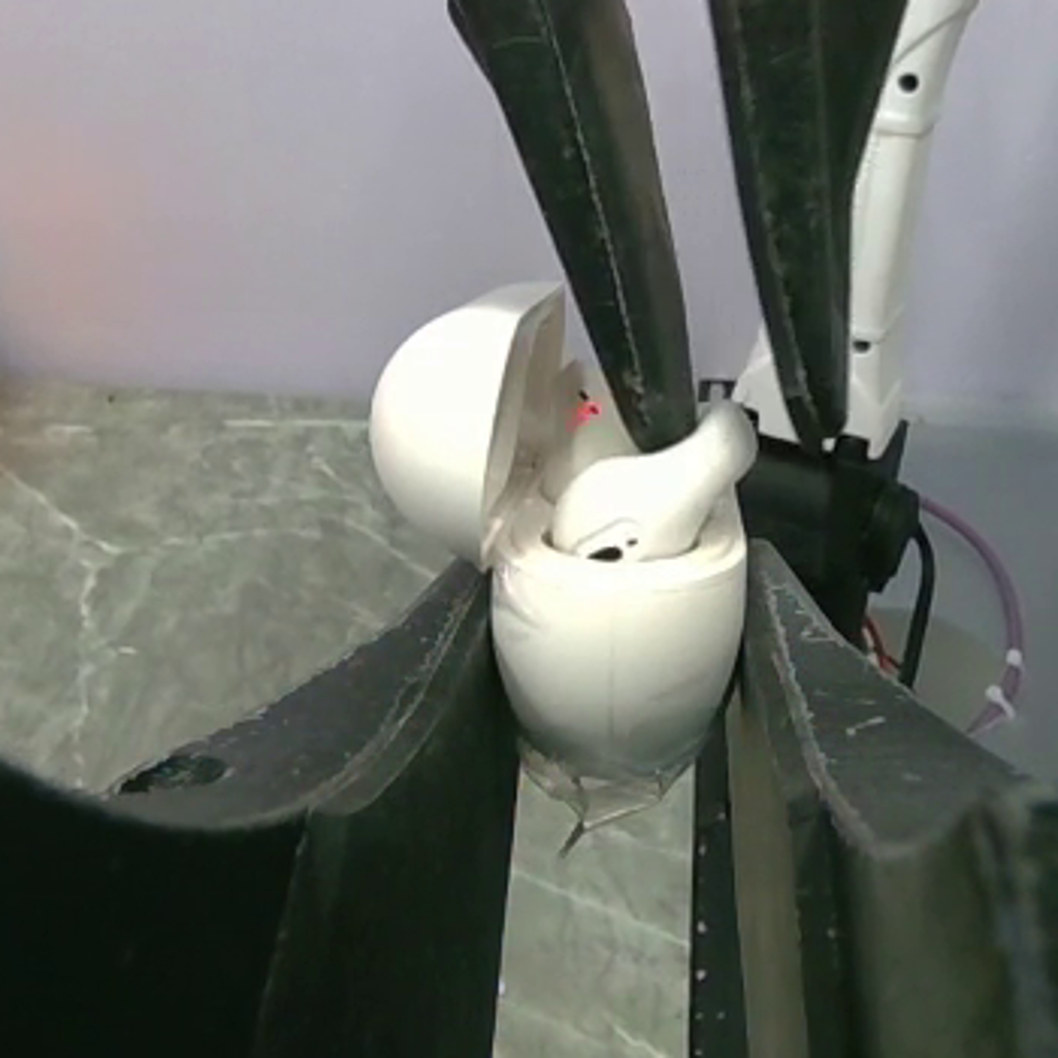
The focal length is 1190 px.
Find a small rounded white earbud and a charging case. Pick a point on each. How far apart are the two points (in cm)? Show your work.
Small rounded white earbud: at (630, 506), depth ≈ 10.8 cm
Charging case: at (615, 654), depth ≈ 10.2 cm
Difference across the image ≈ 1.2 cm
Depth difference = 10.8 − 10.2 = 0.6 cm
Distance = √(difference across the image² + depth difference²) = √(1.2² + 0.6²) = 1.3 cm
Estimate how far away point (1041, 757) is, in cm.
54.5
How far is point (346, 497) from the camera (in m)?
0.70
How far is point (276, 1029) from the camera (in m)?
0.06
